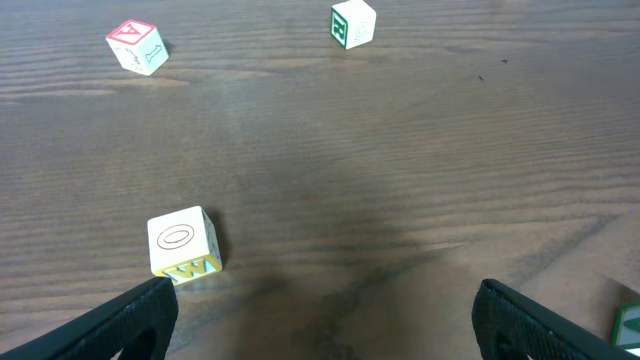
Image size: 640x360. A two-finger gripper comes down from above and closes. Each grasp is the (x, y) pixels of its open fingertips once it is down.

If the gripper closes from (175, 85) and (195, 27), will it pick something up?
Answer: No

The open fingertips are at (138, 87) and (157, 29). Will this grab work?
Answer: Yes

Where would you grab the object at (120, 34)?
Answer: [[111, 54], [171, 63]]

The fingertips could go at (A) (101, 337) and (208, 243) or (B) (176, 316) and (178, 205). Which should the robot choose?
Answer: B

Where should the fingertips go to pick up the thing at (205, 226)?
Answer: [[145, 265], [236, 238]]

